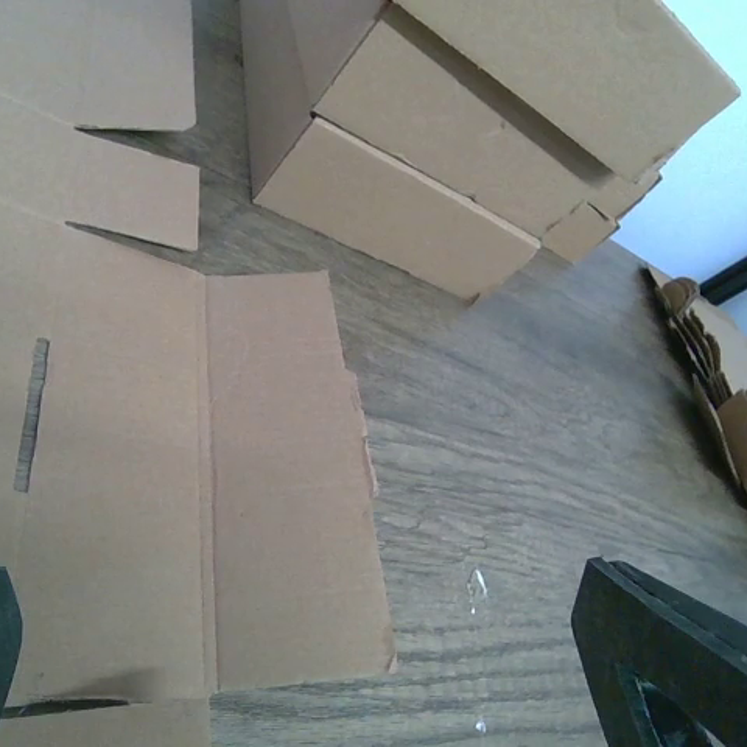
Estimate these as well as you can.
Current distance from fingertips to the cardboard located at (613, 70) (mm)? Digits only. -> 295
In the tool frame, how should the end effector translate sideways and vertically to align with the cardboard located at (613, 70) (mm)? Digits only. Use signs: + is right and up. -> 148, 84
